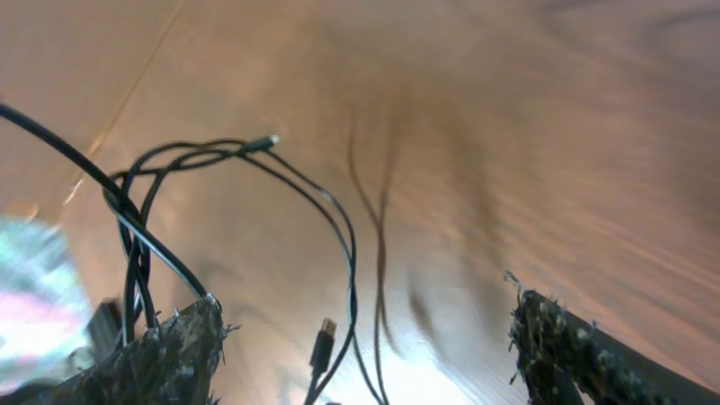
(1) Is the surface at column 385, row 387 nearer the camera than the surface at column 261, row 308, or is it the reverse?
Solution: the surface at column 385, row 387
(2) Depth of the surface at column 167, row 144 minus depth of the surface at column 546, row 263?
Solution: 343mm
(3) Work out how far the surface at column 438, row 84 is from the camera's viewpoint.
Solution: 392mm
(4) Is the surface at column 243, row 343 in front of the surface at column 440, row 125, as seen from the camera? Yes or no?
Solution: no
